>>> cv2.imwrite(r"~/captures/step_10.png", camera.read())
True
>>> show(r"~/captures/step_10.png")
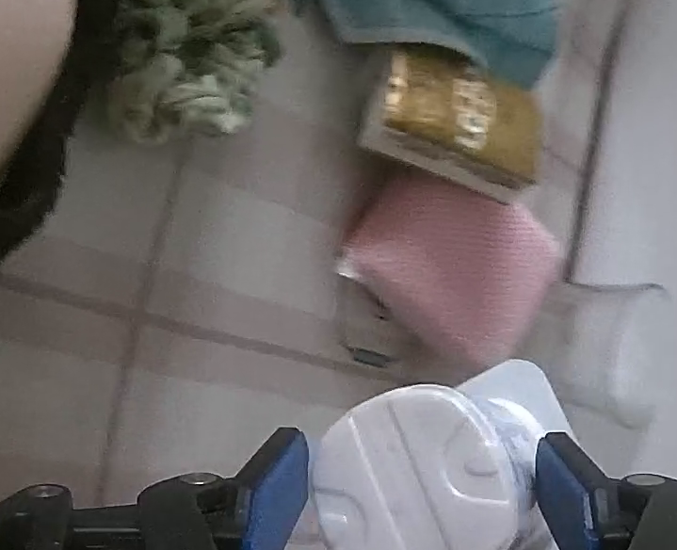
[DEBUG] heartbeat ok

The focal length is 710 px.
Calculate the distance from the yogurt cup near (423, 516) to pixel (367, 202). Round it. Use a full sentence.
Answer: The direct distance between the yogurt cup near (423, 516) and pixel (367, 202) works out to 0.20 metres.
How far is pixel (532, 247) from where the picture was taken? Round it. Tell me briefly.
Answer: The image puts pixel (532, 247) at a depth of 0.32 metres.
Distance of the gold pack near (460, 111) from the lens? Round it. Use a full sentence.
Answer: From where the picture was taken, the gold pack near (460, 111) is about 0.27 metres away.
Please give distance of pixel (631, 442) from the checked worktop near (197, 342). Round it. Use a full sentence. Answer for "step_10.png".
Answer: In the real scene, pixel (631, 442) and the checked worktop near (197, 342) are separated by 0.26 metres, point to point.
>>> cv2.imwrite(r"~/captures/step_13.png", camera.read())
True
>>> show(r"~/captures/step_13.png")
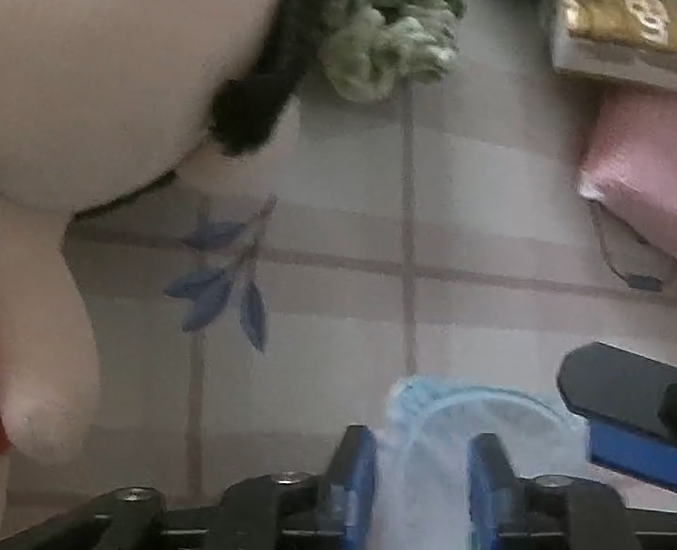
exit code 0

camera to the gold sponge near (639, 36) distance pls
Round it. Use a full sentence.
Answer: Relative to the camera, the gold sponge near (639, 36) sits at a depth of 0.25 metres.
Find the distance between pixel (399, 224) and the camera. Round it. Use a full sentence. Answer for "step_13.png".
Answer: Seen from the camera, pixel (399, 224) lies at a depth of 0.24 metres.
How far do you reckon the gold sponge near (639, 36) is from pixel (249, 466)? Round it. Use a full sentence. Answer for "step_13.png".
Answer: The distance separating the gold sponge near (639, 36) and pixel (249, 466) is roughly 0.21 metres.
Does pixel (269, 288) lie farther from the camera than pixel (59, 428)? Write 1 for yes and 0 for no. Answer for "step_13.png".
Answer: 1
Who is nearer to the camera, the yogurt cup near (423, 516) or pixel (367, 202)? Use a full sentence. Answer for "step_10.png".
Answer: In the depth comparison of the yogurt cup near (423, 516) and pixel (367, 202), the closer one is the yogurt cup near (423, 516).
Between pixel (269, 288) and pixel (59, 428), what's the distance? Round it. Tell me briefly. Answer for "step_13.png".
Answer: The 3D distance between pixel (269, 288) and pixel (59, 428) comes to 0.10 metres.
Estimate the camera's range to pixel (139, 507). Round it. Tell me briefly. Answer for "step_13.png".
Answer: Looking through the camera, pixel (139, 507) is about 0.09 metres away.
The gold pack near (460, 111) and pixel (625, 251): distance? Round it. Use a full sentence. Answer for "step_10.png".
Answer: The estimated distance from pixel (625, 251) to the gold pack near (460, 111) is 0.19 metres.
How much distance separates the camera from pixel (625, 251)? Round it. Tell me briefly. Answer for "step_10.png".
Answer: The camera sees pixel (625, 251) at a depth of 0.40 metres.
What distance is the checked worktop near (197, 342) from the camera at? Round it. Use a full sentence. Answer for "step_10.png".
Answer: Along the camera's viewing axis, the checked worktop near (197, 342) is 0.25 metres out.
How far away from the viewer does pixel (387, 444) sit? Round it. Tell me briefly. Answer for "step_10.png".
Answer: The z-distance from the camera to pixel (387, 444) is 0.12 metres.
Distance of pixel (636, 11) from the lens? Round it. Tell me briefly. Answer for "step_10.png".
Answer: The depth at pixel (636, 11) is 0.43 metres.
